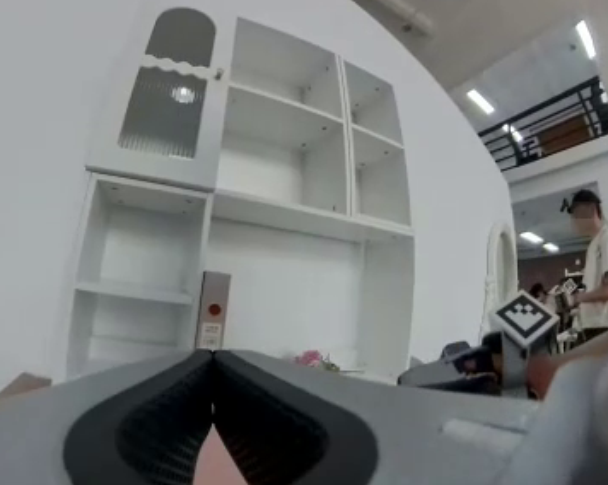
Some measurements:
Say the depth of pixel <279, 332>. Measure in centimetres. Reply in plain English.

The distance between the lens and pixel <279, 332> is 89 centimetres.

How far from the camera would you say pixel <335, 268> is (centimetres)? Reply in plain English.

Pixel <335, 268> sits 104 centimetres from the camera.

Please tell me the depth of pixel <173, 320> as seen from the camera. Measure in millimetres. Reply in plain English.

The distance from the camera to pixel <173, 320> is 700 millimetres.

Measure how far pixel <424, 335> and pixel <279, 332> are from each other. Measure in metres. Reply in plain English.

Taking depth into account, pixel <424, 335> and pixel <279, 332> are 0.84 metres apart.

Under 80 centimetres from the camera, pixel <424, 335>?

No.

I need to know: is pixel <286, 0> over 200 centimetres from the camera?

No.

